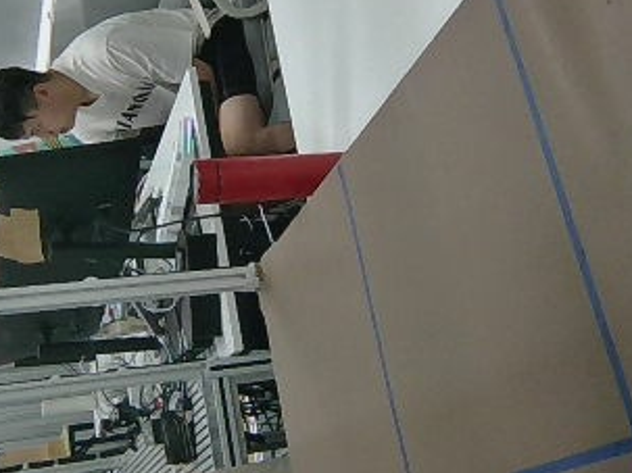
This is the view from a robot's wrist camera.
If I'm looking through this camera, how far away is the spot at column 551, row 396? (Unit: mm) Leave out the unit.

781

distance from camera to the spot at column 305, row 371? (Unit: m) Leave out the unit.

1.333

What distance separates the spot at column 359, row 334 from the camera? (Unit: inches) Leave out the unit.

44.9

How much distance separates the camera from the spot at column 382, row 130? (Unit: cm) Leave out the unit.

103.5

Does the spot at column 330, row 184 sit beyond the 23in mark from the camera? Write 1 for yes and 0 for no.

1

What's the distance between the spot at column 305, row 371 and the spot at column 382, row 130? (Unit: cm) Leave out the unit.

43.0

